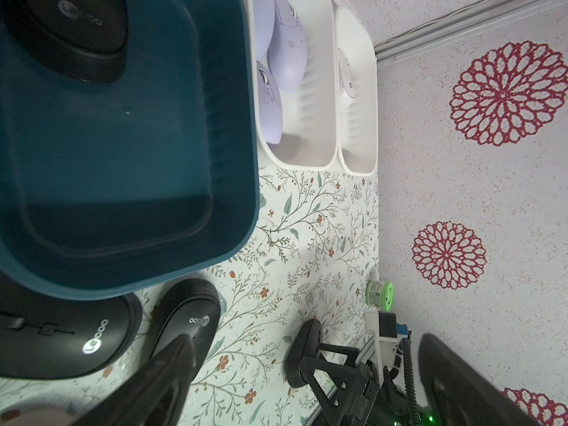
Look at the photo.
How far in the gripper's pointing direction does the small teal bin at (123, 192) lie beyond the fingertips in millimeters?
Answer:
119 mm
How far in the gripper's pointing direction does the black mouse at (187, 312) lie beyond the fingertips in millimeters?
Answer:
95 mm
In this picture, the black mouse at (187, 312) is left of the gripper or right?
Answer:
left
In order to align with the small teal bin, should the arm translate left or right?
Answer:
left
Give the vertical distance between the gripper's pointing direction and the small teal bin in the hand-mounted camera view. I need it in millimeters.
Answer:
up: 13 mm
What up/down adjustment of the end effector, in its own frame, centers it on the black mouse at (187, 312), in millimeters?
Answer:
down: 90 mm
